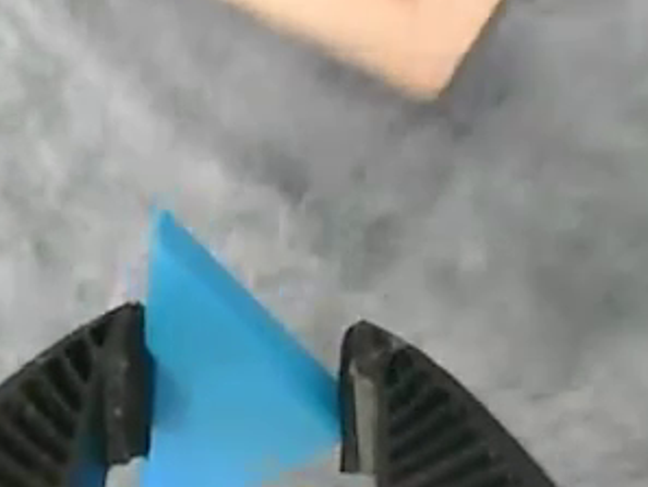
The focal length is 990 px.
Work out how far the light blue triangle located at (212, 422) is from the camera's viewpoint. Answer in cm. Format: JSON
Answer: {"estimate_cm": 13.0}
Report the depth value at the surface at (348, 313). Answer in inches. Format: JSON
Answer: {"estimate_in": 6.0}
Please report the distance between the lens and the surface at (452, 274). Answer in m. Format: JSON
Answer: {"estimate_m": 0.152}
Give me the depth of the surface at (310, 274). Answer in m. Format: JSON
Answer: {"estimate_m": 0.150}
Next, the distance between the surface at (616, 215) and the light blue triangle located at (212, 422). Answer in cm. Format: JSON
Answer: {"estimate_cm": 6.6}
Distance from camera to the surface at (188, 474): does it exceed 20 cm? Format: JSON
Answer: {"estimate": false}
